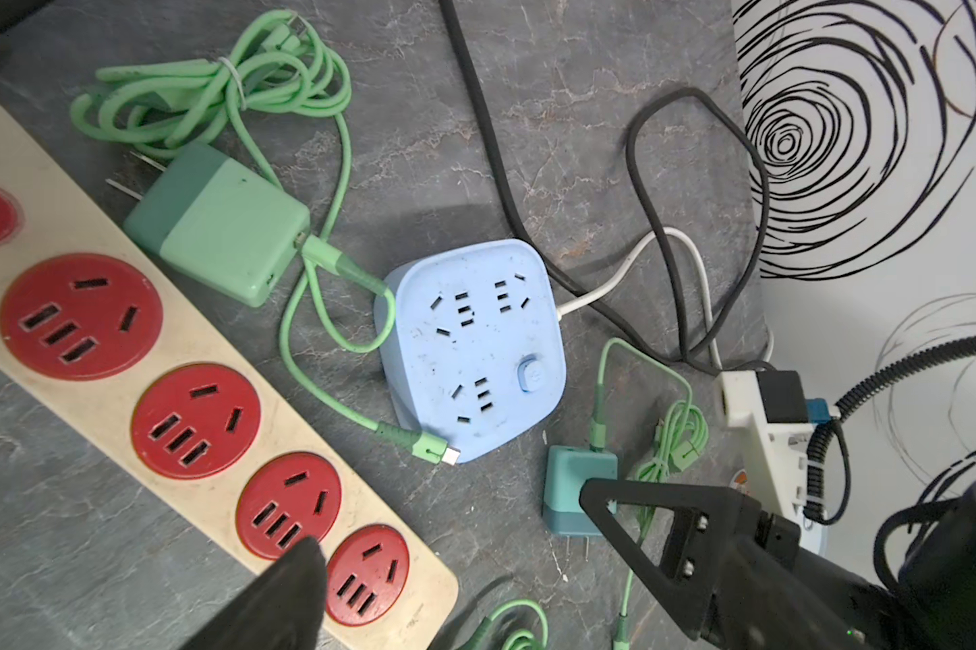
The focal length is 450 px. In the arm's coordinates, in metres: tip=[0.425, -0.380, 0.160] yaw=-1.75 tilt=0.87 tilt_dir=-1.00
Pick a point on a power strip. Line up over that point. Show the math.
Power strip: at (141, 371)
Spot straight below the gripper: (333, 448)
Gap right in the picture ≈ -0.063 m
Gap up in the picture ≈ 0.032 m
Picture right, in the arm's axes = (cos(yaw), sin(yaw)) = (cos(-1.75), sin(-1.75)) = (-0.178, -0.984)
Picture up, in the arm's axes = (-sin(yaw), cos(yaw)) = (0.984, -0.178)
Move = gap right × picture right + gap up × picture up = -0.063 × (-0.178, -0.984) + 0.032 × (0.984, -0.178) = (0.043, 0.056) m
Goal = tip + move = (0.425, -0.380) + (0.043, 0.056) = (0.468, -0.324) m
Distance to move = √(0.043² + 0.056²) = 0.071 m
Lined up before moving (within 0.02 m)? 0.071 ≥ 0.02, so no
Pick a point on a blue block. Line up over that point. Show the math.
Blue block: at (475, 348)
Spot straight below the gripper: (333, 448)
Gap right in the picture ≈ 0.065 m
Gap up in the picture ≈ 0.037 m
Picture right, in the arm's axes = (cos(yaw), sin(yaw)) = (cos(-1.75), sin(-1.75)) = (-0.178, -0.984)
Picture up, in the arm's axes = (-sin(yaw), cos(yaw)) = (0.984, -0.178)
Move = gap right × picture right + gap up × picture up = 0.065 × (-0.178, -0.984) + 0.037 × (0.984, -0.178) = (0.025, -0.071) m
Goal = tip + move = (0.425, -0.380) + (0.025, -0.071) = (0.450, -0.451) m
Distance to move = √(0.025² + (-0.071)²) = 0.075 m
Lined up before moving (within 0.02 m)? 0.075 ≥ 0.02, so no
